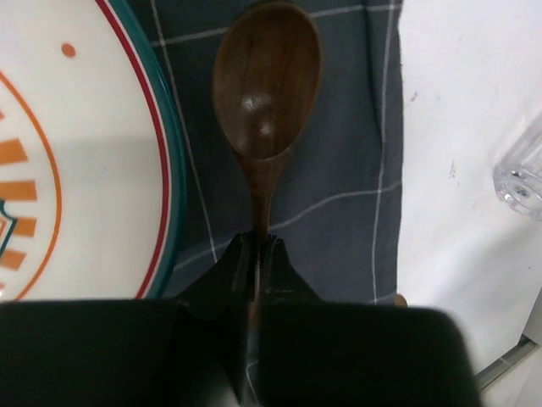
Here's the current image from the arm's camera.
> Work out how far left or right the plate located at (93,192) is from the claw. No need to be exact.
5 cm left.
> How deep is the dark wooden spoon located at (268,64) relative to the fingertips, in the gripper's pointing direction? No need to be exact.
2 cm.
